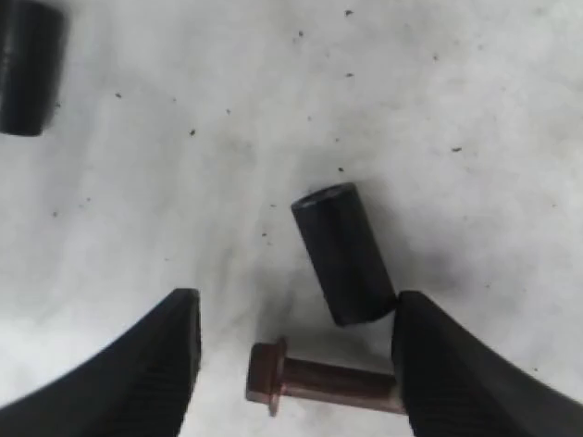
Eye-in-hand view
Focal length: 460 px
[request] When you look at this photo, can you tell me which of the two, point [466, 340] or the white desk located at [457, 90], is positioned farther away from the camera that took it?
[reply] white desk located at [457, 90]
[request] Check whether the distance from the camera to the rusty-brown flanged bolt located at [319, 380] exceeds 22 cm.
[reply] no
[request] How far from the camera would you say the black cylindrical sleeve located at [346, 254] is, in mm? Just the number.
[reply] 118
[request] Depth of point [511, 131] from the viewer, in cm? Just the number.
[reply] 12.3
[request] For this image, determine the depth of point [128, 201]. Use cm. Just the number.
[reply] 13.7
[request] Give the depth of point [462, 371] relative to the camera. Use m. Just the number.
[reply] 0.082
